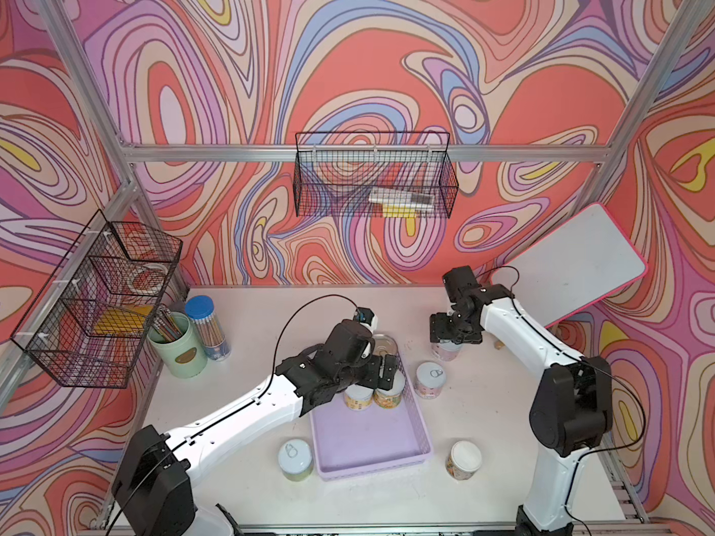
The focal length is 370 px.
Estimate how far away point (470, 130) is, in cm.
89.8
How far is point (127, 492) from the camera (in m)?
0.45
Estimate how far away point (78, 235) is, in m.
0.74
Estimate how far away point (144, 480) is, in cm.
40.9
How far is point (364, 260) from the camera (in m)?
1.19
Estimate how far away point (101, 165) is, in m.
0.86
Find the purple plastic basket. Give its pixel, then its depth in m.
(347, 442), 0.903 m
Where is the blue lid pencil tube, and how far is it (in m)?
(200, 309), 0.907 m
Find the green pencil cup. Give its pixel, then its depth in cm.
(175, 340), 91.5 cm
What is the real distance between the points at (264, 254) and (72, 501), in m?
0.77
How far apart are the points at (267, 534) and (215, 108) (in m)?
0.94
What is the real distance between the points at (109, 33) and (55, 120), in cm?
20.2
